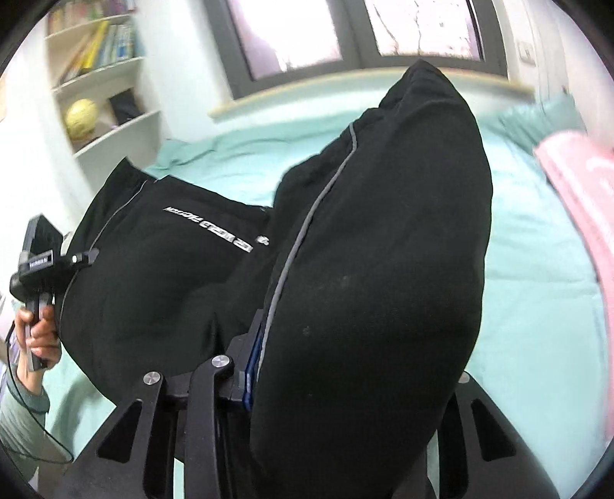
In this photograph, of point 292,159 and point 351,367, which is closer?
point 351,367

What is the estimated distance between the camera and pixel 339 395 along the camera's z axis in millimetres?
62

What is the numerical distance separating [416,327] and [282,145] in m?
0.858

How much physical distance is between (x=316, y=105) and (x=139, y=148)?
104.2 cm

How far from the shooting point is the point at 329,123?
2.582ft

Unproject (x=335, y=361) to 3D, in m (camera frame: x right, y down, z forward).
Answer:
(0.008, 0.033, 0.064)

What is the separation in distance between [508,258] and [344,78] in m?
0.771

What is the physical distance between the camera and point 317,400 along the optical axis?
0.063 metres

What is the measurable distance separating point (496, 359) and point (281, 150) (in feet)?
2.700

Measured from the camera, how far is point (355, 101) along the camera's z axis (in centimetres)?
75.2

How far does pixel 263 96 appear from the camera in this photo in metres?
0.829

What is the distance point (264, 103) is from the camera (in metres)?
0.866

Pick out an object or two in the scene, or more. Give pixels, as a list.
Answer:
- shelf (114, 119)
- teal bed (538, 308)
- black garment (368, 269)

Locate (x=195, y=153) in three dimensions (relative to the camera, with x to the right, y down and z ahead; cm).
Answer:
(-54.3, -47.3, 101.4)

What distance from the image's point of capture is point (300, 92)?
0.792 meters

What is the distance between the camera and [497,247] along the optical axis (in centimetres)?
31.4

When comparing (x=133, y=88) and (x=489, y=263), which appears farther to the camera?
(x=133, y=88)

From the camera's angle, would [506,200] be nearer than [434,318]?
No
